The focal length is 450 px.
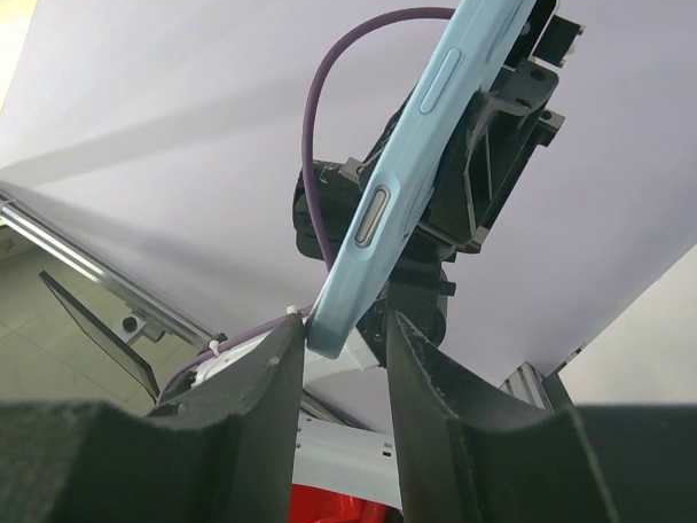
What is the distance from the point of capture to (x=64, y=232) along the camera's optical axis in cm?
76.4

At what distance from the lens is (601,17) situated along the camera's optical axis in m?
0.549

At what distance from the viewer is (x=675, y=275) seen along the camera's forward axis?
541 mm

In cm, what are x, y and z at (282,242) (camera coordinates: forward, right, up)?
(70.0, -10.3, 2.9)

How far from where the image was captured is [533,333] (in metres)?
0.701

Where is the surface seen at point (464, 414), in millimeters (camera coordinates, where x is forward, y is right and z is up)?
(68, 18, -23)

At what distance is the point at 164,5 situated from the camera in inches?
23.87

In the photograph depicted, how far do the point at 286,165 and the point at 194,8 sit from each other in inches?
9.34

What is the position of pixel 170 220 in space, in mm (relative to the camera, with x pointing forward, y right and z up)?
(723, -288, 66)

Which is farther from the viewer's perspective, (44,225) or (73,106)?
(44,225)

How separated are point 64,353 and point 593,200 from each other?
9.807 feet

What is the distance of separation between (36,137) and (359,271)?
0.790m

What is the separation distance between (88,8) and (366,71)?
1.317 feet

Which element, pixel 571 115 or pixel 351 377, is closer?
pixel 571 115

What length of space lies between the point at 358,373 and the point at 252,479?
69.8 centimetres

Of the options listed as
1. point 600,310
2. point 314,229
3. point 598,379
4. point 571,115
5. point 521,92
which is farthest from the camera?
point 600,310

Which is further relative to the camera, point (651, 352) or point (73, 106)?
point (73, 106)

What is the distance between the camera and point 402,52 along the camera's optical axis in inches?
22.90

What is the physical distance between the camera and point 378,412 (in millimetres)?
779

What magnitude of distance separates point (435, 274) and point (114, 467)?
28.9 cm

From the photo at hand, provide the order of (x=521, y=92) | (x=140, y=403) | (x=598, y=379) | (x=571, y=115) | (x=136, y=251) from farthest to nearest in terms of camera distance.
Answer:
(x=140, y=403), (x=136, y=251), (x=571, y=115), (x=598, y=379), (x=521, y=92)

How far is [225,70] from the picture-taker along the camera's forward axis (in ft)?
2.043

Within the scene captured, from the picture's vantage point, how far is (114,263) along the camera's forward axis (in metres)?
0.770
